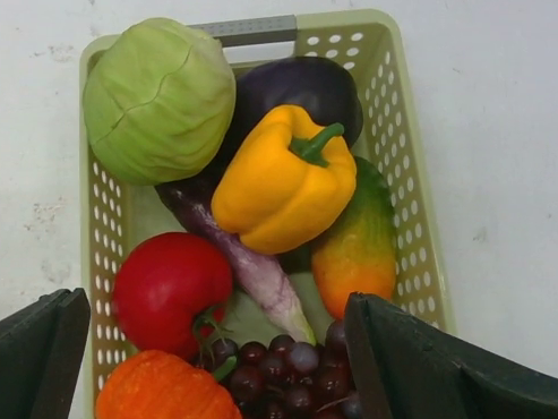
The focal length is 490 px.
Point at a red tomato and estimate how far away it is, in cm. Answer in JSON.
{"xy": [176, 279], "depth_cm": 29.2}
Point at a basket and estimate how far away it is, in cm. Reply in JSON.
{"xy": [355, 36], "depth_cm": 33.3}
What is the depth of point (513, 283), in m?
0.356
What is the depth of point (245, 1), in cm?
42.3
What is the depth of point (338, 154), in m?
0.281
